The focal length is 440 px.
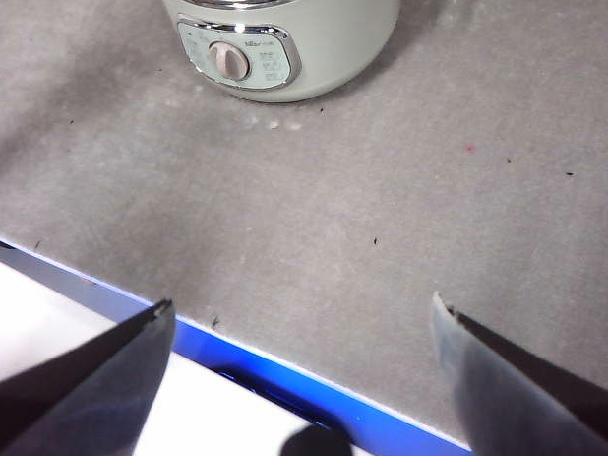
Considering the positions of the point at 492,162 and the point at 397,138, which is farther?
the point at 397,138

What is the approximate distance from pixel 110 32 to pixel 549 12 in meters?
0.533

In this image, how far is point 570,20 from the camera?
472 millimetres

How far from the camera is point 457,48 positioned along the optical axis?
1.578 feet

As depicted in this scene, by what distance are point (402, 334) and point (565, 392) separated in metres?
0.290

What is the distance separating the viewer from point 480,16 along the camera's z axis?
1.625 ft

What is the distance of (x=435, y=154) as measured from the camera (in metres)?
0.432

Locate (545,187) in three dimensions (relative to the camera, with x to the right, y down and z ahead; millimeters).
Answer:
(217, -36, 398)

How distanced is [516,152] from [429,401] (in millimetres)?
242

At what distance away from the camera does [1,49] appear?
1.995 feet

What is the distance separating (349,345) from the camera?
37.0 cm

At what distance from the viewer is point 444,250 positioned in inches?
15.34

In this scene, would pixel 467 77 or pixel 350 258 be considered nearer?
pixel 350 258

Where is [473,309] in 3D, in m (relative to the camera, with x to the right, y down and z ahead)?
(0.140, 0.067, 0.364)

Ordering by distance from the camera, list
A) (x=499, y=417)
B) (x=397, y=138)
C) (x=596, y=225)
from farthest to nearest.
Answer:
(x=397, y=138)
(x=596, y=225)
(x=499, y=417)

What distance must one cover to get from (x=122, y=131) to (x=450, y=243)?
37.8 centimetres

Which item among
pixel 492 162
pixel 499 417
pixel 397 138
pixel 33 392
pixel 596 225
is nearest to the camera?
pixel 33 392

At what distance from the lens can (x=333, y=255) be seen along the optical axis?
1.333 feet

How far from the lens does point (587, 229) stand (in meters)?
0.375

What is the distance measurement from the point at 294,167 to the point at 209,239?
11.2cm

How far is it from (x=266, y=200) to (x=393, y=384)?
207 mm

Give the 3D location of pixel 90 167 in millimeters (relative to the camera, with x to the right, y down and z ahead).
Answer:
(-236, -66, 496)

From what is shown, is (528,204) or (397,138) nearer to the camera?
(528,204)
